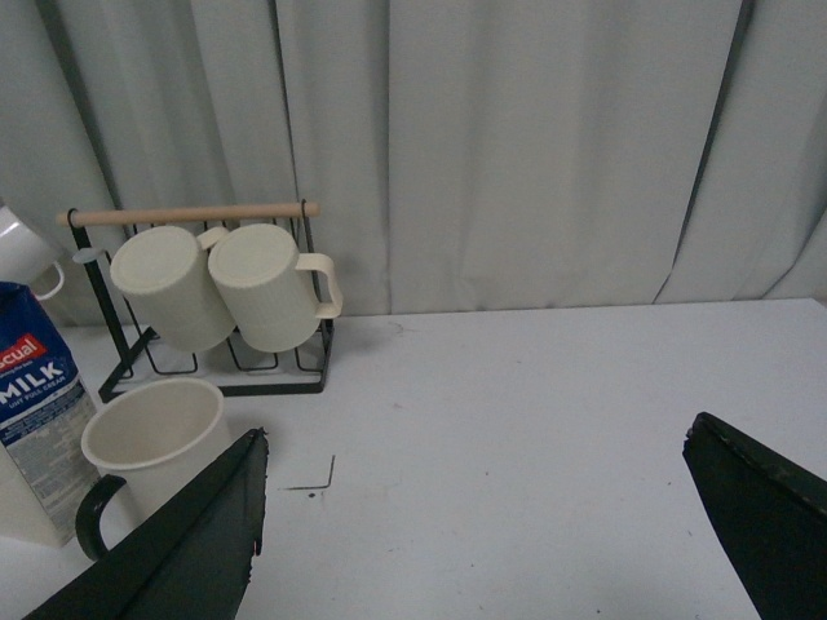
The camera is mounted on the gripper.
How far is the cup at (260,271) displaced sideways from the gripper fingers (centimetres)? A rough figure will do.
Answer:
left: 13
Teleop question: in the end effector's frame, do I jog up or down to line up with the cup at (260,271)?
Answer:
down
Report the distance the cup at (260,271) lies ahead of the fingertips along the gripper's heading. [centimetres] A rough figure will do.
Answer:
31
